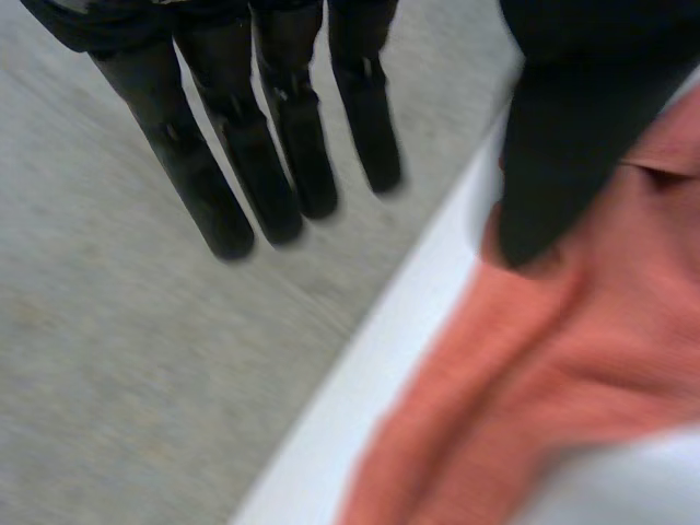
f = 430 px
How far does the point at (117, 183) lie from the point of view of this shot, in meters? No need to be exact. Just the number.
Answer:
0.63
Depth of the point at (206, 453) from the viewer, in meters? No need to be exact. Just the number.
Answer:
0.63
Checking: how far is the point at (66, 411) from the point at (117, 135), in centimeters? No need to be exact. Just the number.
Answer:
40
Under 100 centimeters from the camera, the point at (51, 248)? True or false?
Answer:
True
